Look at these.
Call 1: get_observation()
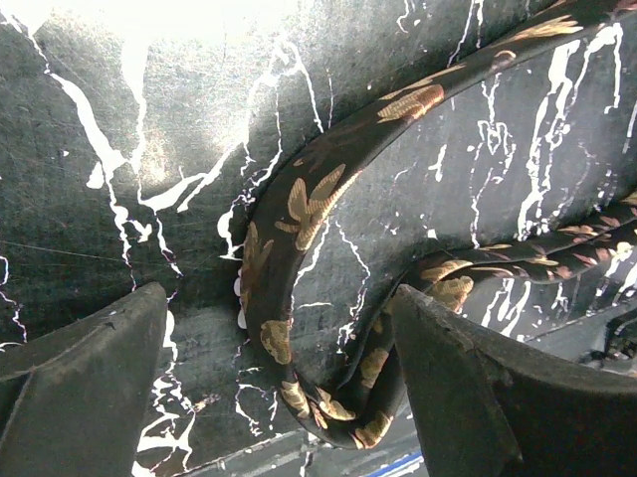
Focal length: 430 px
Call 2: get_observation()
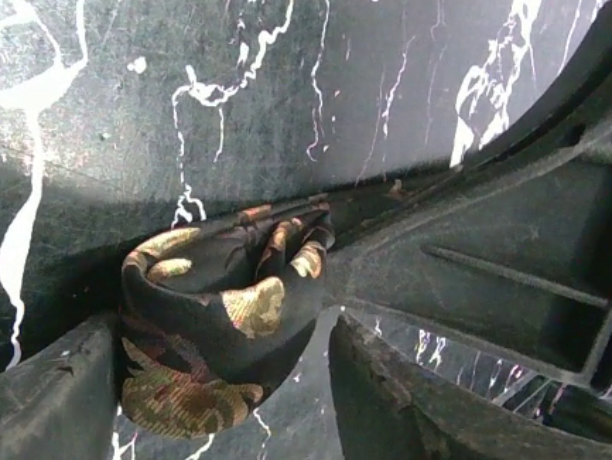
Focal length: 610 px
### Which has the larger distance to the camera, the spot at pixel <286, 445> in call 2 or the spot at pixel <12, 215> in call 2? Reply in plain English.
Looks like the spot at pixel <286, 445> in call 2.

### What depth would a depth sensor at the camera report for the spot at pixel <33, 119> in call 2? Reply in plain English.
Its depth is about 114 mm.

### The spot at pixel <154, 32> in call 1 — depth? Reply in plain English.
Depth: 116 mm.

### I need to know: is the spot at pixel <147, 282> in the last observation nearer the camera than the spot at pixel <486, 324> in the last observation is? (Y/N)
Y

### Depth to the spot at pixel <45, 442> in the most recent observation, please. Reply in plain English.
Approximately 86 mm.

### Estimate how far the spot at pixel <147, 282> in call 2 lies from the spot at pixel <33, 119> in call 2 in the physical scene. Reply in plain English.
Estimated: 39 mm.

